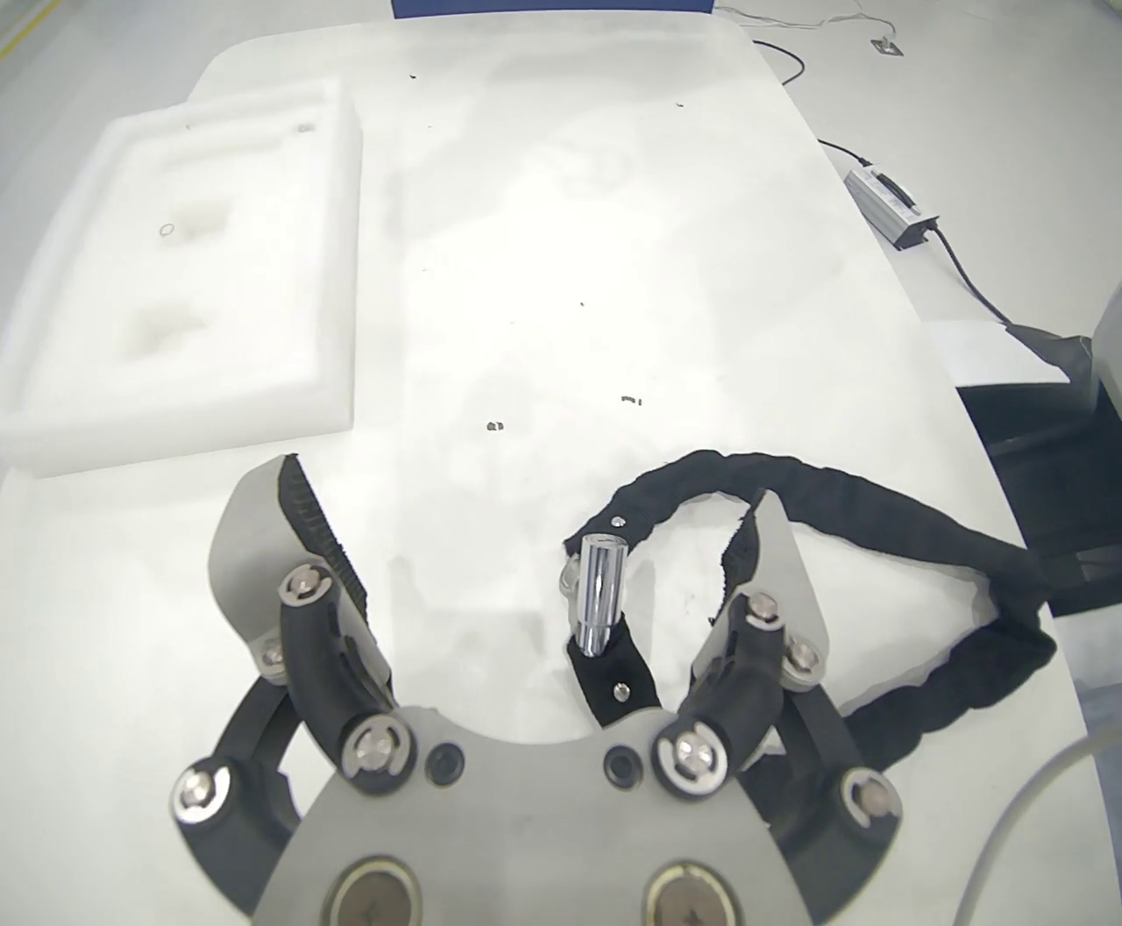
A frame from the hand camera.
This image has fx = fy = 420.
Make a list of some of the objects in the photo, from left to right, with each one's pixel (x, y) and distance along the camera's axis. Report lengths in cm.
1. white foam tray: [192, 290]; 24.2 cm
2. silver power adapter: [890, 209]; 109.7 cm

